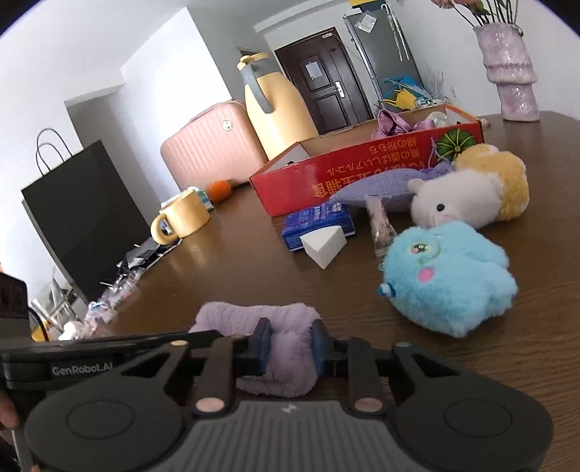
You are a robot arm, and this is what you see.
**Question:** Could you work out the distance between the spot at (304, 156) and the spot at (198, 269), in centimetres?
**Answer:** 33 cm

**Question:** Quick one: the spot at (483, 277) nearer the lens than the spot at (242, 155)?
**Answer:** Yes

**Question:** At what distance from the camera does the spot at (328, 30) appear, in centimetres?
**Answer:** 331 cm

**Question:** Is the camera more than 80 cm away from the spot at (198, 269)?
**Answer:** No

**Question:** Distance of the spot at (483, 277) relative to the spot at (254, 40), in centimetres?
**Answer:** 479 cm

**Question:** Let me know the depth of the spot at (254, 40). Measure in centimetres.
**Answer:** 324 cm

**Question:** how far apart the spot at (242, 155) and the spot at (328, 30)
Measure in centimetres.
**Answer:** 456 cm

